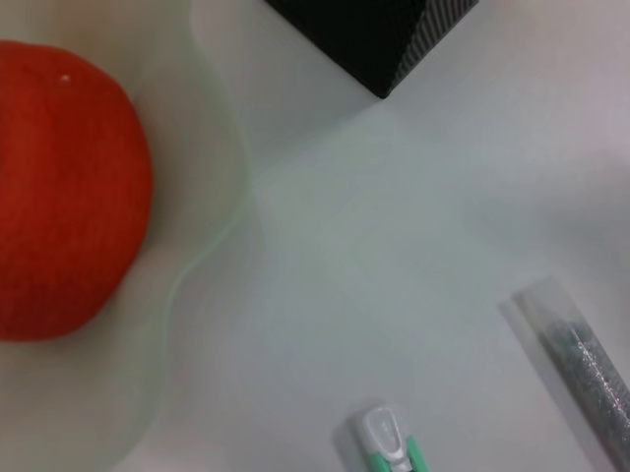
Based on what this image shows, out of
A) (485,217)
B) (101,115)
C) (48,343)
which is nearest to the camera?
(101,115)

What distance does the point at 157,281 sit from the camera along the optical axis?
0.171 metres

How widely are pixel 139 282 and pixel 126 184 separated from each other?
0.095ft

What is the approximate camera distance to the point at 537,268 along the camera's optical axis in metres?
0.215

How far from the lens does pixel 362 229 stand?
0.704 feet

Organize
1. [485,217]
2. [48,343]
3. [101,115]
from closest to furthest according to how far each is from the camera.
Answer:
1. [101,115]
2. [48,343]
3. [485,217]

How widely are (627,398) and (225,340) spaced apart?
135 millimetres

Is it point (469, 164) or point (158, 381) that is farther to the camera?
point (469, 164)

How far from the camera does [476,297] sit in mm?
211

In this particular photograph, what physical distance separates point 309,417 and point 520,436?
7.0cm

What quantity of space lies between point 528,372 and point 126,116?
0.154 m

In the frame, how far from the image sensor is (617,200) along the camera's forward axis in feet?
0.734

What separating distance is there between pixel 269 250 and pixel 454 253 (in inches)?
2.60

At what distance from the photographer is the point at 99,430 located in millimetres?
183

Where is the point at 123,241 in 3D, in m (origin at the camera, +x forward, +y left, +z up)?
(0.166, 0.051, -0.001)

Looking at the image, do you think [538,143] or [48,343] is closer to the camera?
[48,343]

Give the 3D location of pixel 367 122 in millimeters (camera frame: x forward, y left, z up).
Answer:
(226, -22, 44)

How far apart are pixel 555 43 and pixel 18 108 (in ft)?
0.644

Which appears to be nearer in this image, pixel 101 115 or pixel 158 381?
pixel 101 115

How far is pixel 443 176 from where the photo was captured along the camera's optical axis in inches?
8.73

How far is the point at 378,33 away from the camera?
0.198m

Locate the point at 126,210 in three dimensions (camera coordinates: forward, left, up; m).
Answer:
(0.166, 0.050, 0.008)

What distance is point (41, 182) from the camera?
0.148 meters
